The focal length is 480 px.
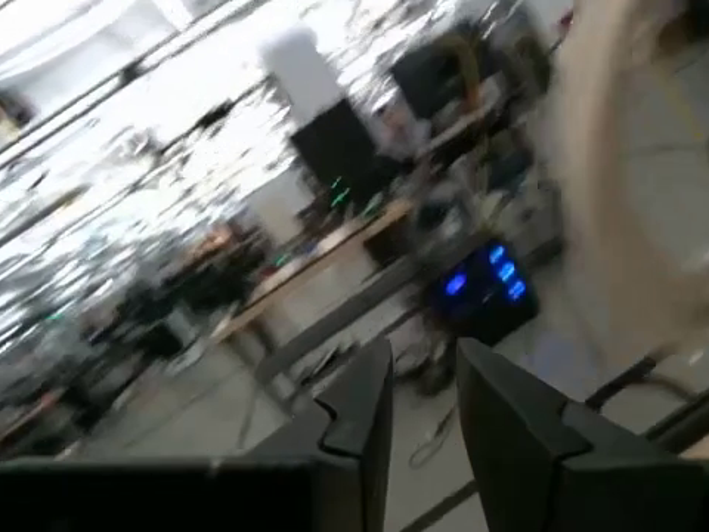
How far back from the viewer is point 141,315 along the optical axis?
411.8 centimetres

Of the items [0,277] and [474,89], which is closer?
[474,89]

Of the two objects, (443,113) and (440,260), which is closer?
(440,260)

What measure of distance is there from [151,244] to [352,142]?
82.09 inches

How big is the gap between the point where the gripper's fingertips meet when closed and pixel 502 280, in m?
2.45

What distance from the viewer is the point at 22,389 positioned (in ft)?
13.87

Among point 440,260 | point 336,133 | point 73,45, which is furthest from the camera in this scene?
point 73,45

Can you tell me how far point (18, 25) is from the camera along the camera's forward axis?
332.6cm

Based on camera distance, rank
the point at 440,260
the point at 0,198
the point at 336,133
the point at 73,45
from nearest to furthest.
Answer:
1. the point at 440,260
2. the point at 336,133
3. the point at 73,45
4. the point at 0,198

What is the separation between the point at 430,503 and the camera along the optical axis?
1759 millimetres

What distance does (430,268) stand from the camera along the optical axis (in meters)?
2.53

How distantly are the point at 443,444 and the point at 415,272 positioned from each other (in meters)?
0.92

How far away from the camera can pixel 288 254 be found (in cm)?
275.8

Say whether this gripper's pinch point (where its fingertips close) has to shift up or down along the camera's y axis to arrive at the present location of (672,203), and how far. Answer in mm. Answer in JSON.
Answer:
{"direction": "up", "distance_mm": 367}

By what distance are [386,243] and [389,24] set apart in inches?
69.82

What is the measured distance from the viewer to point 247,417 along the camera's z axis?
11.996ft

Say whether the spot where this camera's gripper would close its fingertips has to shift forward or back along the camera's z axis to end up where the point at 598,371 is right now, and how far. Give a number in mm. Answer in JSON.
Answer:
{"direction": "forward", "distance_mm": 1700}

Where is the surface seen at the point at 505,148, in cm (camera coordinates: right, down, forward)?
(101.0, -78.1, 314.4)

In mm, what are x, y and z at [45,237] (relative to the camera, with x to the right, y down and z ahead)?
(-2497, -232, 3956)

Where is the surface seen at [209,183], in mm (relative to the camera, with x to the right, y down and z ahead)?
(-1120, -633, 3755)

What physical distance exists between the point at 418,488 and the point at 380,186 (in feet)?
5.50

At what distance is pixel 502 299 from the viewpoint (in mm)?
2444

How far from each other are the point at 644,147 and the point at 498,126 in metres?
1.47

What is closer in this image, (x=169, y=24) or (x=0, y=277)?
(x=169, y=24)

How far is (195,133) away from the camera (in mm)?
3719

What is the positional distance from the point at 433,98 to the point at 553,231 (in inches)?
44.56

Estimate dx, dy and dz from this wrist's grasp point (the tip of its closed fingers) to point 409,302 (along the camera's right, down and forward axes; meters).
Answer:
(0.318, 0.196, 2.738)
